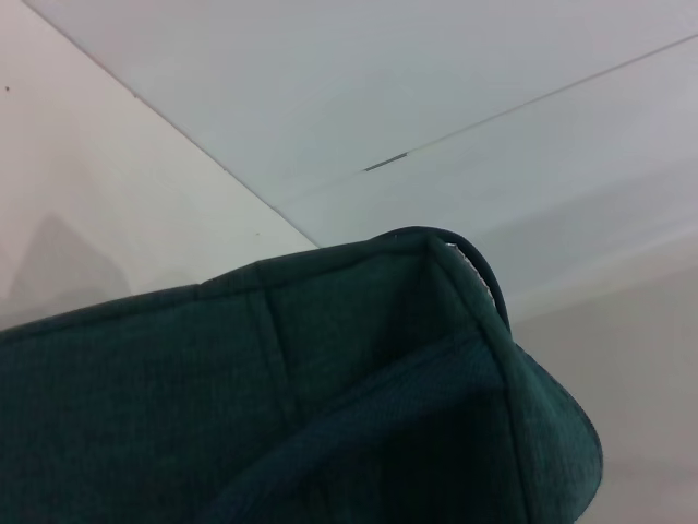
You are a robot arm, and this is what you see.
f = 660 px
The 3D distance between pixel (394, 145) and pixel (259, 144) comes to 12.4 cm.
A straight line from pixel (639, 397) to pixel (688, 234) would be 41.3 cm long.
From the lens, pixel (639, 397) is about 132.3 cm away.
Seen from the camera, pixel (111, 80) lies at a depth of 42.1 cm.
